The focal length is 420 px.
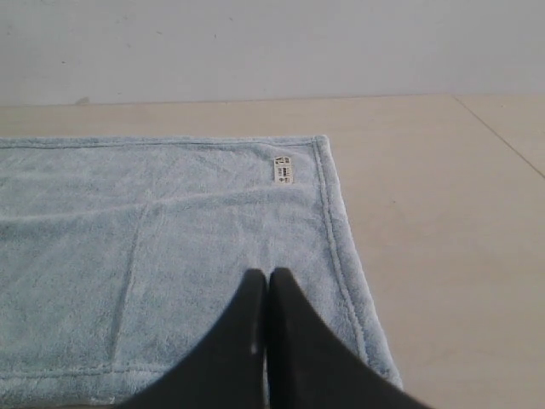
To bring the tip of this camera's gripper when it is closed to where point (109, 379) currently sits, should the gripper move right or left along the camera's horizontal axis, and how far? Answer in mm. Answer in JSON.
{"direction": "left", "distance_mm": 105}

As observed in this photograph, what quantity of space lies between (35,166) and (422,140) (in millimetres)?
483

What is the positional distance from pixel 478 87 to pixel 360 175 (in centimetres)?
34.3

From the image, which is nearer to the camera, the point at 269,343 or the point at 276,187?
the point at 269,343

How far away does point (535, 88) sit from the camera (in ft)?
2.282

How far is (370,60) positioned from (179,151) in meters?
0.324

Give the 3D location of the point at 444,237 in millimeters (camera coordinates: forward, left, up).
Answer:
(396, -162, -47)

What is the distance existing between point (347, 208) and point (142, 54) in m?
0.379

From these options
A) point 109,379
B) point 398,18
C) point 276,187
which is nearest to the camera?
point 109,379

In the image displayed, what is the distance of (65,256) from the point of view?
1.217ft

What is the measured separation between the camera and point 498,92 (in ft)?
2.276

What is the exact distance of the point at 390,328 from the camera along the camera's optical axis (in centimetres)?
31.2

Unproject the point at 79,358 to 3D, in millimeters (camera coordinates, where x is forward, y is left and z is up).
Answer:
(288, 130, -116)

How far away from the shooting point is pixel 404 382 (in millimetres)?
279

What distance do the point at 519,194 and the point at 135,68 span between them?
52.6cm

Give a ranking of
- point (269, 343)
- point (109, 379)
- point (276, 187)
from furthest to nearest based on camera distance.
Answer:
point (276, 187), point (109, 379), point (269, 343)

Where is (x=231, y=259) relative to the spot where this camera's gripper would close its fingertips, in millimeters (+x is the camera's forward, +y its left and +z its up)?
(246, 34, -31)

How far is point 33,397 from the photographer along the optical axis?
26.6 centimetres

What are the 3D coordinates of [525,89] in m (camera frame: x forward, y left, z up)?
(0.696, -0.418, 0.161)

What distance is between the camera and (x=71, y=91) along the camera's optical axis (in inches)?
25.04

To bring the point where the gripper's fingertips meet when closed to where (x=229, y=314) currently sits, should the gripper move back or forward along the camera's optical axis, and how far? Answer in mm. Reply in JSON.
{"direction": "back", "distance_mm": 31}

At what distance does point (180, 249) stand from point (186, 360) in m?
0.311

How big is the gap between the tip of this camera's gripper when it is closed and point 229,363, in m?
0.049

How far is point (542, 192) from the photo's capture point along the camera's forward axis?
1.500ft

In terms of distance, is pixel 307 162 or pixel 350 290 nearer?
pixel 350 290

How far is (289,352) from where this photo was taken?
76 millimetres
